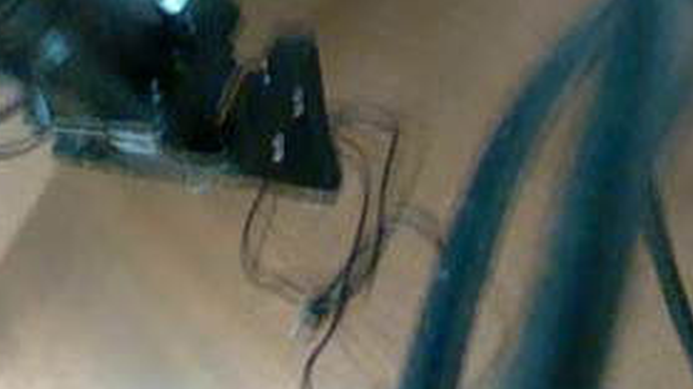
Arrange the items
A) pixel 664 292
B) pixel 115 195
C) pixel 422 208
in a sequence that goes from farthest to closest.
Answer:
pixel 115 195 → pixel 422 208 → pixel 664 292

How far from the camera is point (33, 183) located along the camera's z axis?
0.853 metres

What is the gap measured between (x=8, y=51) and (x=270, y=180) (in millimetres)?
106

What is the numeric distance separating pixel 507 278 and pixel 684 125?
0.379 ft

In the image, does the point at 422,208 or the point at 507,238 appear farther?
the point at 422,208

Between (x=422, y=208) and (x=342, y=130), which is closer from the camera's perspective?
(x=422, y=208)

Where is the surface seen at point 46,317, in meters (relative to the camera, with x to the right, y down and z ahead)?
(-0.275, 0.114, 0.733)

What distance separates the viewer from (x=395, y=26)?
59.3 cm

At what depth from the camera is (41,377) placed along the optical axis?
2.274 ft

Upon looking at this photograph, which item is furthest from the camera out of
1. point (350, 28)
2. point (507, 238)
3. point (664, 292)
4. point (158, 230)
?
point (158, 230)

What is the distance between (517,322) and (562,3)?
0.203m

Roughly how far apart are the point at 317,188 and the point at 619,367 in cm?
16.1

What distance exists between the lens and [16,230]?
33.79 inches

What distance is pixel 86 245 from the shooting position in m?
0.743

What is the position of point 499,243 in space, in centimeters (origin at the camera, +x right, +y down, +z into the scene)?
(8.4, 2.7, 44.1)

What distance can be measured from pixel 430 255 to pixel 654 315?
0.141 meters

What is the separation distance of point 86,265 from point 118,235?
0.046 meters

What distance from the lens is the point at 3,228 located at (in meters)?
0.851

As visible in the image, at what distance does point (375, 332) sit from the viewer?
1.541ft

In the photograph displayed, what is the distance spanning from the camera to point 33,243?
821 millimetres

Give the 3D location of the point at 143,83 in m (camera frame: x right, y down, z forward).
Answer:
(-0.079, -0.042, 0.322)

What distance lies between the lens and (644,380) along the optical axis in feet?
1.162

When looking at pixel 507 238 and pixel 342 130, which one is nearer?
pixel 507 238
